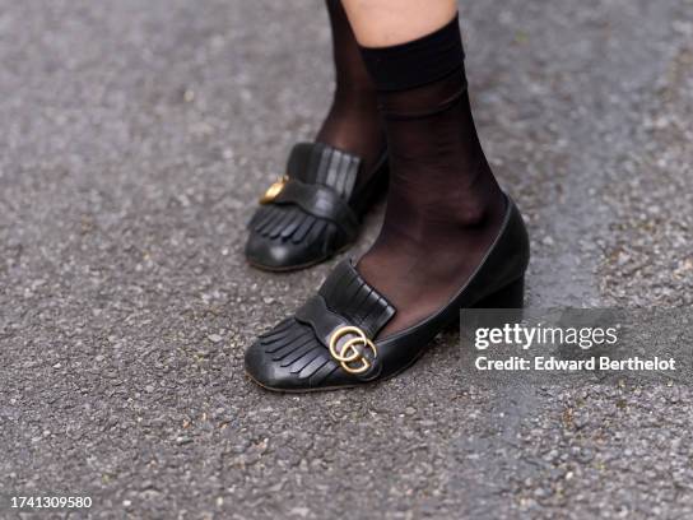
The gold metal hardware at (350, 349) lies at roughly 1.32 m from the camera.
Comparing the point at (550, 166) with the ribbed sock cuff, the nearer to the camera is the ribbed sock cuff.
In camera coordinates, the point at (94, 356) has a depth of 1.41 m.
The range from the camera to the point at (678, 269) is 1.48 m.
